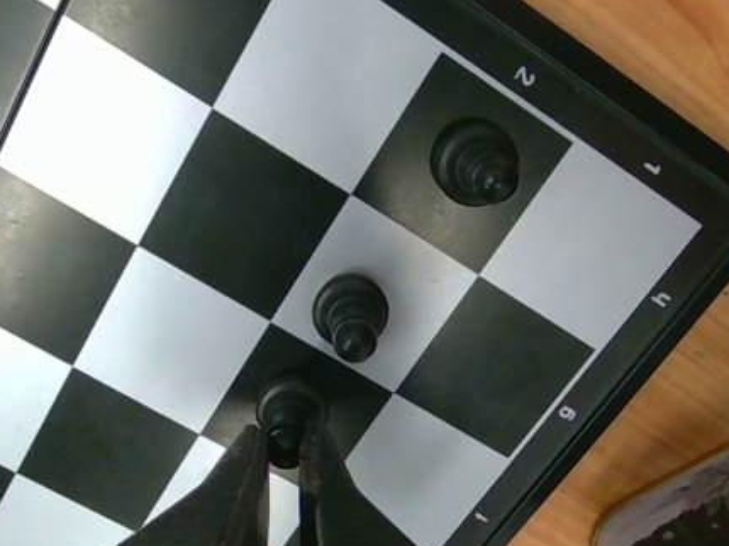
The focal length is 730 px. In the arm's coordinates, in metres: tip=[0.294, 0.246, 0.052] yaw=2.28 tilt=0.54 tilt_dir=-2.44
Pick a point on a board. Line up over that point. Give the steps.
Board: at (7, 172)
Going straight down, the gripper lands at: (290, 412)
Gap right in the picture ≈ -0.056 m
Gap up in the picture ≈ 0.052 m
Picture right, in the arm's axes = (cos(yaw), sin(yaw)) = (cos(2.28), sin(2.28)) = (-0.651, 0.759)
Picture up, in the arm's axes = (-sin(yaw), cos(yaw)) = (-0.759, -0.651)
Move = gap right × picture right + gap up × picture up = -0.056 × (-0.651, 0.759) + 0.052 × (-0.759, -0.651) = (-0.003, -0.076) m
Goal = tip + move = (0.294, 0.246) + (-0.003, -0.076) = (0.291, 0.170) m
Length of the move = √((-0.003)² + (-0.076)²) = 0.076 m
Lined up before moving (within 0.02 m)? 0.076 ≥ 0.02, so no
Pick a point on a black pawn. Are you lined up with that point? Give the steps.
Black pawn: at (351, 304)
Going straight down, the gripper lands at: (290, 412)
Gap right in the picture ≈ 0.013 m
Gap up in the picture ≈ 0.027 m
Picture right, in the arm's axes = (cos(yaw), sin(yaw)) = (cos(2.28), sin(2.28)) = (-0.651, 0.759)
Picture up, in the arm's axes = (-sin(yaw), cos(yaw)) = (-0.759, -0.651)
Move = gap right × picture right + gap up × picture up = 0.013 × (-0.651, 0.759) + 0.027 × (-0.759, -0.651) = (-0.029, -0.008) m
Goal = tip + move = (0.294, 0.246) + (-0.029, -0.008) = (0.265, 0.238) m
Length of the move = √((-0.029)² + (-0.008)²) = 0.030 m
Lined up (within 0.02 m)? 0.030 ≥ 0.02, so no
